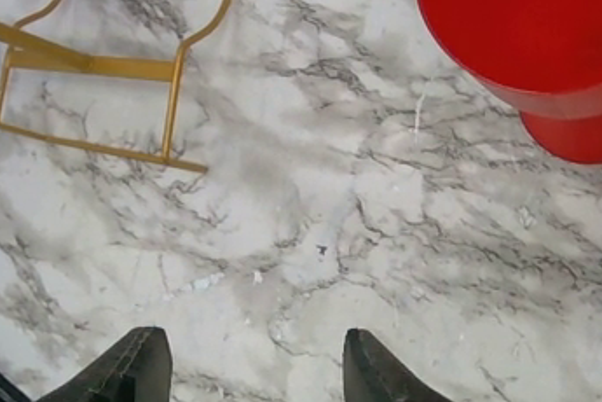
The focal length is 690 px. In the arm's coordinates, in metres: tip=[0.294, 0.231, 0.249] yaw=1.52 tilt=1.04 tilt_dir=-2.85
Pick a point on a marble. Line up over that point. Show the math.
Marble: at (376, 198)
Where the gripper would land: (494, 322)
Gap right in the image: about -0.063 m
Gap up in the image: about 0.070 m
Image right, in the arm's axes = (cos(yaw), sin(yaw)) = (cos(1.52), sin(1.52)) = (0.051, 0.999)
Image up, in the arm's axes = (-sin(yaw), cos(yaw)) = (-0.999, 0.051)
Move = gap right * image right + gap up * image up = -0.063 * (0.051, 0.999) + 0.070 * (-0.999, 0.051) = (-0.073, -0.059) m
New position = tip + move = (0.294, 0.231) + (-0.073, -0.059) = (0.221, 0.172) m
Distance to move = sqrt((-0.073)^2 + (-0.059)^2) = 0.094 m
Lined up to begin with (within 0.02 m)? 0.094 >= 0.02, so no
